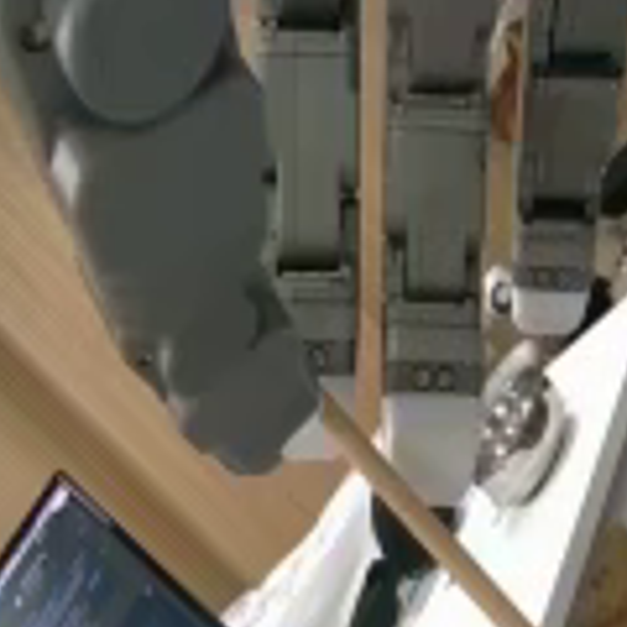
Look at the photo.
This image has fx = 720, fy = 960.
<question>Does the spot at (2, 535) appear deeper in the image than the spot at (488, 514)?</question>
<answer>Yes</answer>
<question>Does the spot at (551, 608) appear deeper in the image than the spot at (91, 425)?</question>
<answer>No</answer>
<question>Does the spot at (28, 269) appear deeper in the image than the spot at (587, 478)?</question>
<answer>Yes</answer>
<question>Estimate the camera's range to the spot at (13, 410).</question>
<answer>About 8.3 feet</answer>
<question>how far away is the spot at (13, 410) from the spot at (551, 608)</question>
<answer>About 7.7 feet</answer>
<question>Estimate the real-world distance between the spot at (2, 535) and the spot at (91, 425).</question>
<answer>About 1.2 feet</answer>
